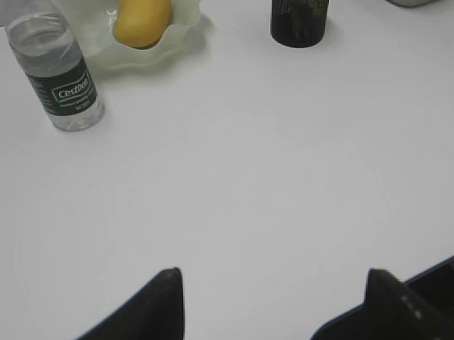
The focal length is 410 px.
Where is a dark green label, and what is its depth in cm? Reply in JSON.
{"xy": [65, 87], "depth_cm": 42.0}
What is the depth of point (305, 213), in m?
0.408
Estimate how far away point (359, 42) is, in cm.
58.7
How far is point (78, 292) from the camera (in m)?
0.351
